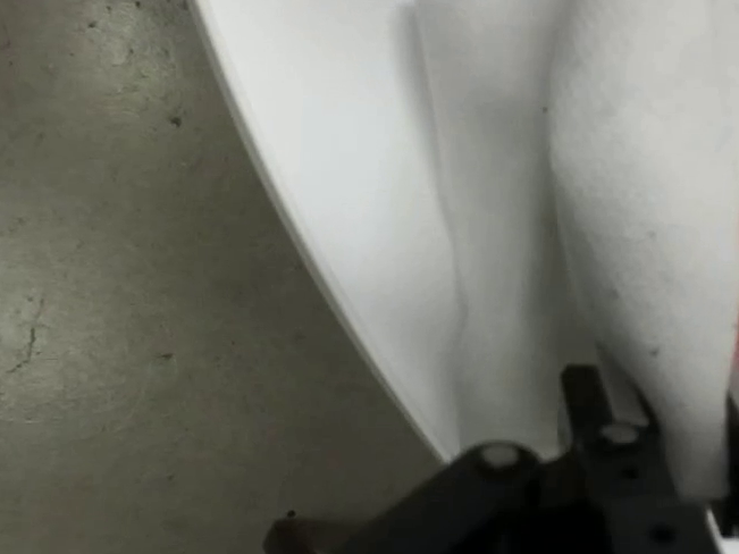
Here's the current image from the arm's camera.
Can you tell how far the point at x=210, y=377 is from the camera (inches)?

About 38.2 in from the camera.

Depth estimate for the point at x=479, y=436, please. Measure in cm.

Maybe 23.1 cm.

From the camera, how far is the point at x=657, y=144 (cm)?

Around 13.5 cm.

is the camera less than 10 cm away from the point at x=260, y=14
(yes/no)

No

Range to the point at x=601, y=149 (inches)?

Around 5.4 in.

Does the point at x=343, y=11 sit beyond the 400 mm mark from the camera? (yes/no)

No

